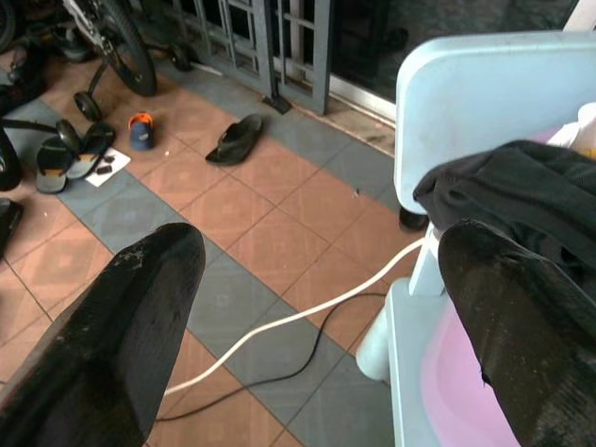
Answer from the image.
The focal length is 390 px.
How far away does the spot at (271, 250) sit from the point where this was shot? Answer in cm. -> I'd estimate 95.4 centimeters.
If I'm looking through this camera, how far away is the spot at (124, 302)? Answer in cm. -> It's roughly 6.3 centimeters from the lens.
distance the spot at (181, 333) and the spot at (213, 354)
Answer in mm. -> It comes to 793 millimeters.
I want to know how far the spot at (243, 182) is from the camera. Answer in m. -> I'd say 1.070 meters.
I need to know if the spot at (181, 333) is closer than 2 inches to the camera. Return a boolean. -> false
